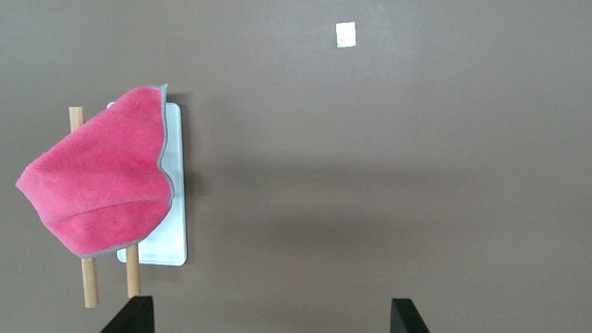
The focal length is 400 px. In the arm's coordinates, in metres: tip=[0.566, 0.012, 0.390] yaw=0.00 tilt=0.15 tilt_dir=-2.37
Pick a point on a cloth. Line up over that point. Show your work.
Cloth: pixel (100, 188)
Spot straight below the gripper: (324, 143)
Error right in the picture ≈ -0.238 m
Error up in the picture ≈ -0.025 m
Picture right, in the arm's axes = (cos(yaw), sin(yaw)) = (cos(0.00), sin(0.00)) = (1.000, 0.000)
Picture up, in the arm's axes = (-sin(yaw), cos(yaw)) = (0.000, 1.000)
Move = error right × picture right + error up × picture up = -0.238 × (1.000, 0.000) + (-0.025) × (0.000, 1.000) = (-0.238, -0.025) m
Goal = tip + move = (0.566, 0.012) + (-0.238, -0.025) = (0.328, -0.013) m
Length of the move = √((-0.238)² + (-0.025)²) = 0.239 m
Already lined up (within 0.02 m)? 0.239 ≥ 0.02, so no
